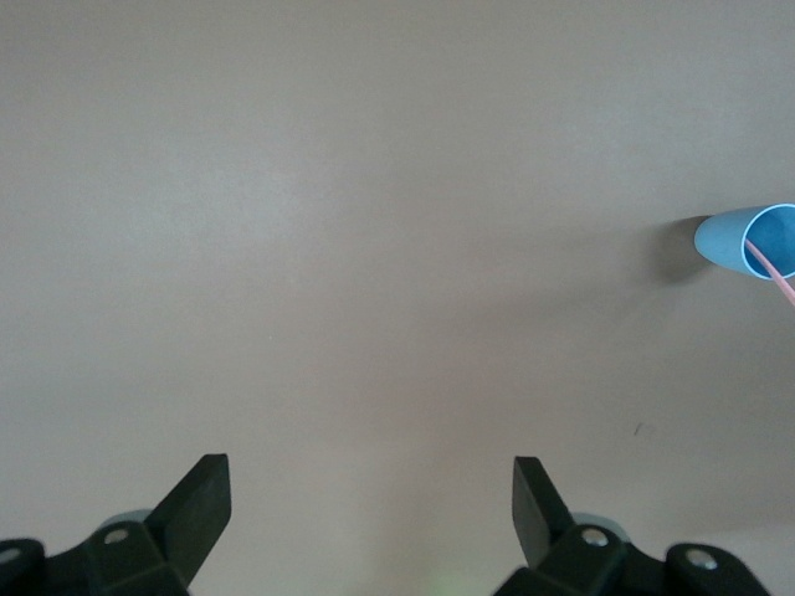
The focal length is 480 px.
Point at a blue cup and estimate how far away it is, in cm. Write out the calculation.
Pixel: (768, 226)
Edges: (744, 209), (744, 272)
Apparent size = 272 - 209 = 63 px
Real size: about 7.1 cm
Depth = focal length * real size / apparent size = 480 * 7.1 / 63 = 54.1 cm
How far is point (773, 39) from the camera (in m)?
0.550
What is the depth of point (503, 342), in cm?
61.6
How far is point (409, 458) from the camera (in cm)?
64.7
